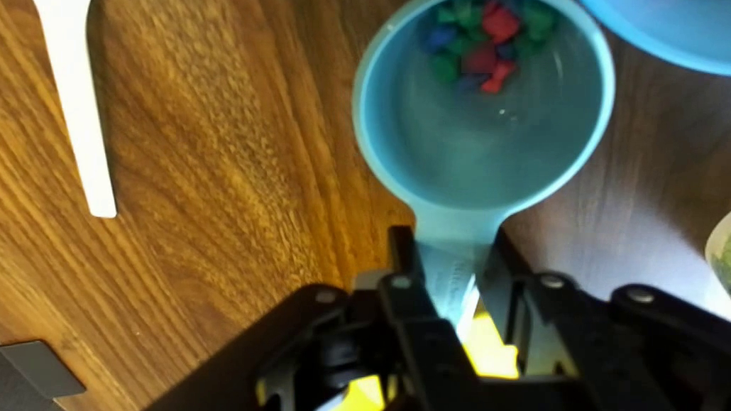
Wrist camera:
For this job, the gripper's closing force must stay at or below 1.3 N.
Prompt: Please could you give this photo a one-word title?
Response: Scoop

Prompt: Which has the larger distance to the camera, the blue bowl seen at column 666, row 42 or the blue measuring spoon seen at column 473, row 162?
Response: blue measuring spoon

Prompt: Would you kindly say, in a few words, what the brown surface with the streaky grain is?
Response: A wood-grain tabletop

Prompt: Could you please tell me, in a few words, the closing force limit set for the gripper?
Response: 1.3 N

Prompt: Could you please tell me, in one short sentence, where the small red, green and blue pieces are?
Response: The small colourful pieces are inside the light blue scoop.

